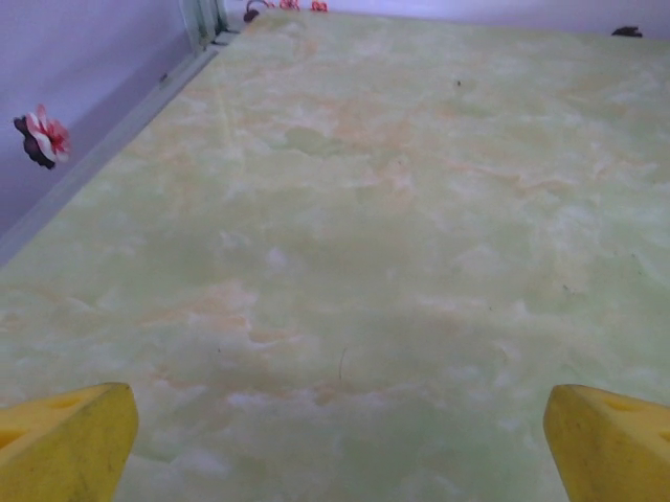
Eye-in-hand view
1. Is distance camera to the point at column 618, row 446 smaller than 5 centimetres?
no
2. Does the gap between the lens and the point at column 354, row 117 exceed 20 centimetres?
yes
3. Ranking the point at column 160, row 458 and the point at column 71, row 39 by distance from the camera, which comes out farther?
the point at column 71, row 39
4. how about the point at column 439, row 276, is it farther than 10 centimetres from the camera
yes
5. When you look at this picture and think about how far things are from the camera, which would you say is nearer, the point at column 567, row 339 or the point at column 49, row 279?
the point at column 567, row 339
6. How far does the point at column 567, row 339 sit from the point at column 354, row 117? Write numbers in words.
nineteen centimetres
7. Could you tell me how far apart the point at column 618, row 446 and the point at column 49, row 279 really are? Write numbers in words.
twenty-three centimetres
